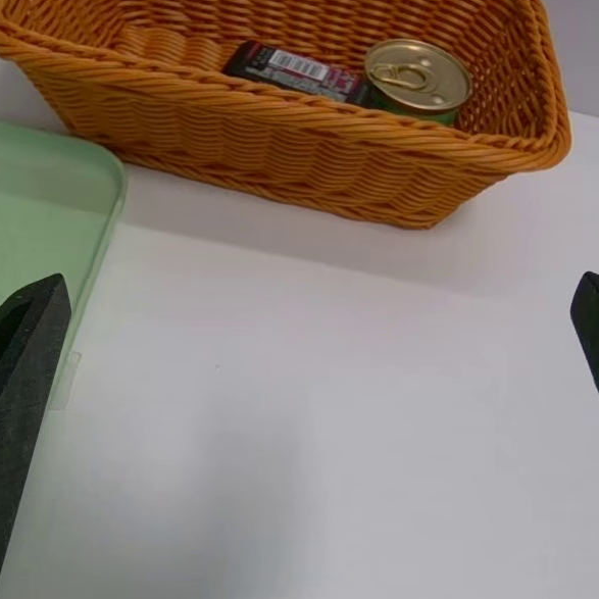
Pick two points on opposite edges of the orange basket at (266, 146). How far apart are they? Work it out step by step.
Real size ≈ 26.7 cm
Edge pixels: (38, 90), (563, 90)
Apparent size = 563 - 38 = 525 px
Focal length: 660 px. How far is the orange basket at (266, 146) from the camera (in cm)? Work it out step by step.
Distance from the camera = focal length × real size / apparent size = 660 × 26.7 / 525 = 33.6 cm
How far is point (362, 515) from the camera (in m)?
0.281
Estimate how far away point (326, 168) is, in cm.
34.6
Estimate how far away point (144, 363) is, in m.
0.308
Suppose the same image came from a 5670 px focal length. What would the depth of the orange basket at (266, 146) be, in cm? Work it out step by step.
Distance from the camera = focal length × real size / apparent size = 5670 × 26.7 / 525 = 288.4 cm
